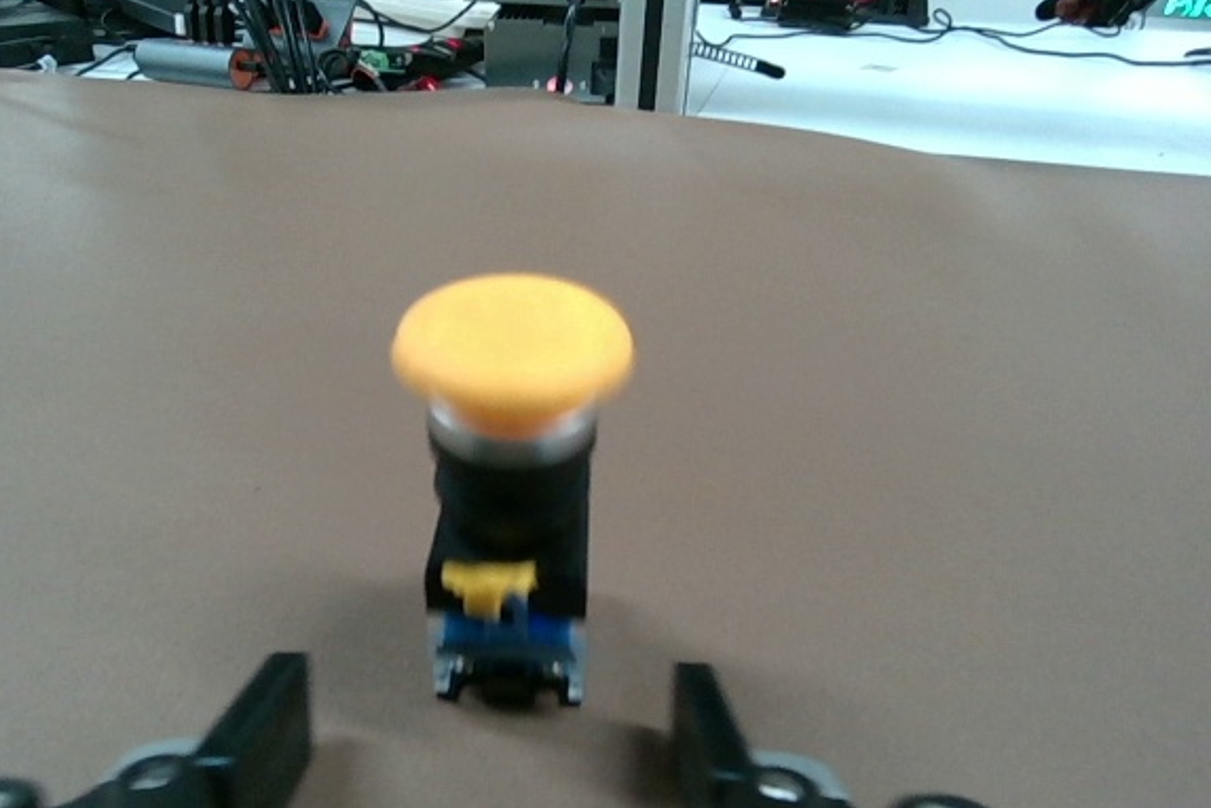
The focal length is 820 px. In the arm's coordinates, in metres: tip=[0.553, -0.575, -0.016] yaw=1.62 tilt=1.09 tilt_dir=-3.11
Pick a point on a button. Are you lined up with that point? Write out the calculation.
Button: pixel (510, 474)
Spot straight below the gripper: (489, 727)
Offset right in the image ≈ 0.005 m
Offset up in the image ≈ -0.004 m
Image right, in the arm's axes = (cos(yaw), sin(yaw)) = (cos(1.62), sin(1.62)) = (-0.049, 0.999)
Image up, in the arm's axes = (-sin(yaw), cos(yaw)) = (-0.999, -0.049)
Move = offset right × image right + offset up × image up = 0.005 × (-0.049, 0.999) + (-0.004) × (-0.999, -0.049) = (0.004, 0.005) m
Goal = tip + move = (0.553, -0.575) + (0.004, 0.005) = (0.557, -0.570) m
Length of the move = √(0.004² + 0.005²) = 0.006 m
Lined up (within 0.02 m)? 0.006 < 0.02, so yes
